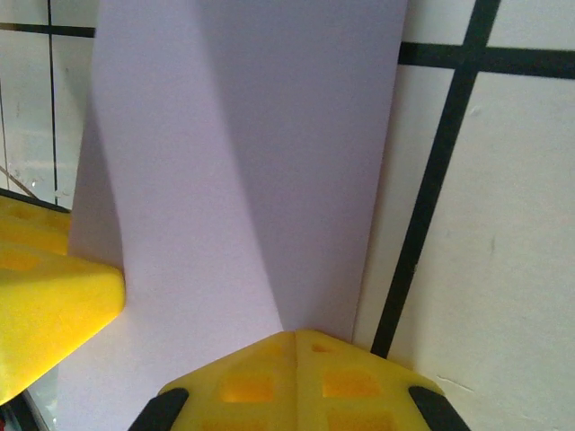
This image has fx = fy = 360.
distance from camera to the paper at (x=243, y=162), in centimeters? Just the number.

9.6

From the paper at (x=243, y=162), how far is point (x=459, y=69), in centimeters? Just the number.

5.6

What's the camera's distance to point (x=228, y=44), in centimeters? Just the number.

9.3

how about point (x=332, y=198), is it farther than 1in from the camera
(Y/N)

Y

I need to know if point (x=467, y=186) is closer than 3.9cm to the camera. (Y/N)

N

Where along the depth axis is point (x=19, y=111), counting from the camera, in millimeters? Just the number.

225

